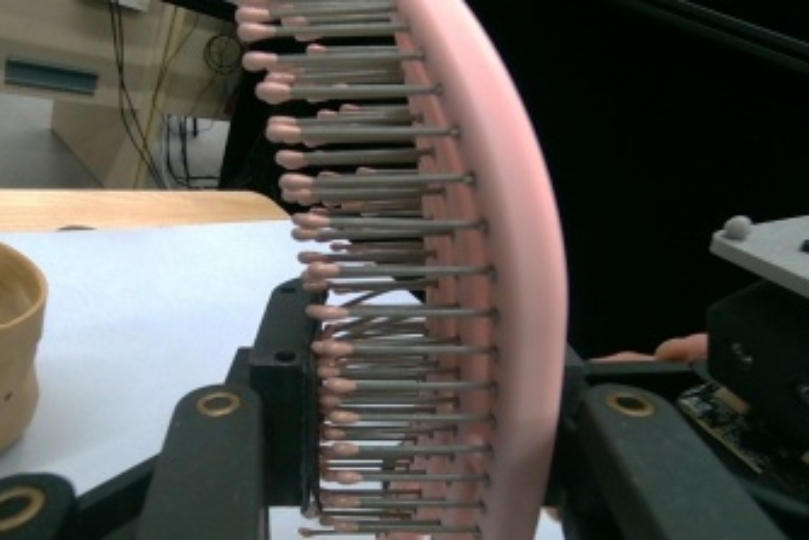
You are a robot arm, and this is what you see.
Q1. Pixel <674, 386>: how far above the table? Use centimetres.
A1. About 14.1 cm

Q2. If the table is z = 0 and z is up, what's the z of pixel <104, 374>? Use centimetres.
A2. About 0.0 cm

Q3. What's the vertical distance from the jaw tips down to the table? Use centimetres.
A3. About 15.7 cm

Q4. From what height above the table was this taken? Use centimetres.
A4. About 21.3 cm

